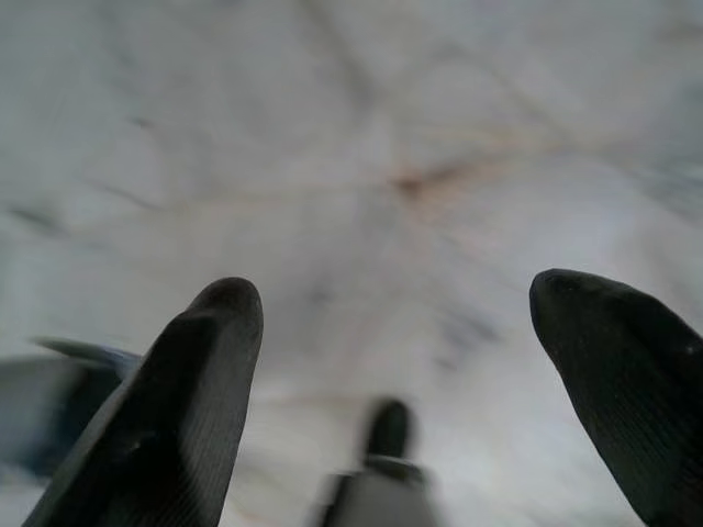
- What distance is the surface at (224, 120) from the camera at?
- About 0.842 metres.
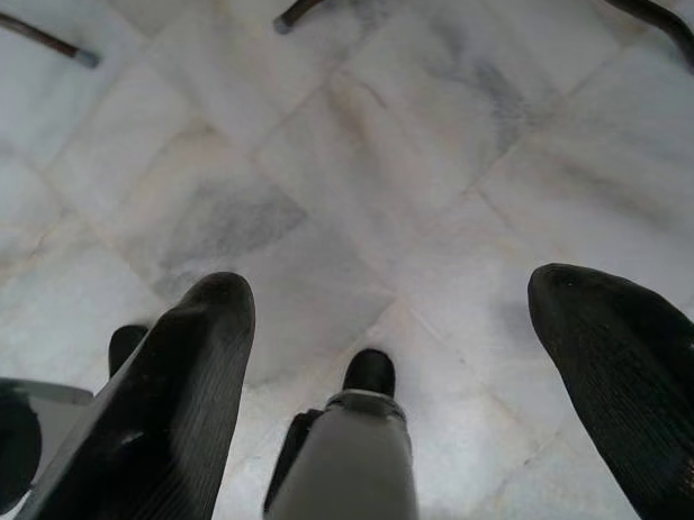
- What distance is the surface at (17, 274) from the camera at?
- About 0.710 metres.
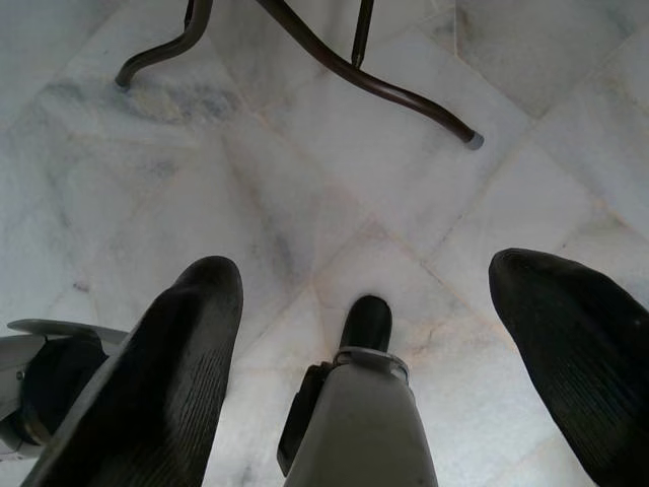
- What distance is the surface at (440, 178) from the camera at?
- About 0.645 metres.
